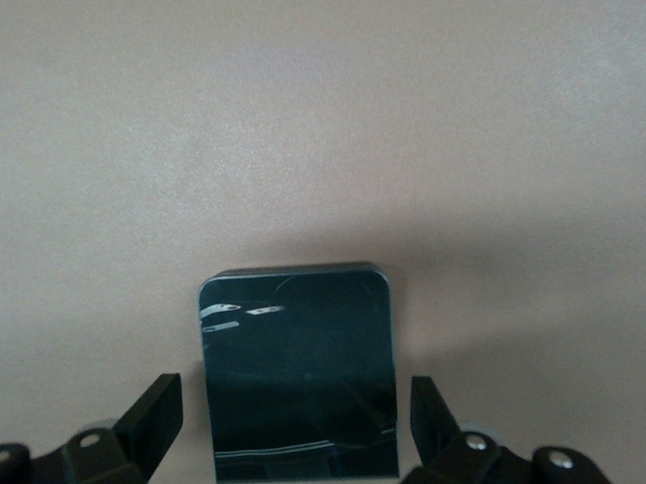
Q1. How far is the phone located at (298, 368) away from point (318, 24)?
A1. ~5.3in.

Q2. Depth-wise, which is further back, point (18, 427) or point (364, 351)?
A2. Point (18, 427).

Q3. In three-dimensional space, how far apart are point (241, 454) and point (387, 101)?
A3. ~5.9in.

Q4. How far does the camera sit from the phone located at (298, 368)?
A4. ~5.9in.

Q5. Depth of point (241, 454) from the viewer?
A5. ~5.9in.

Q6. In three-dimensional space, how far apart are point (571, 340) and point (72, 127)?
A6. ~8.8in.

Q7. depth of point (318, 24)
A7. ~6.1in.

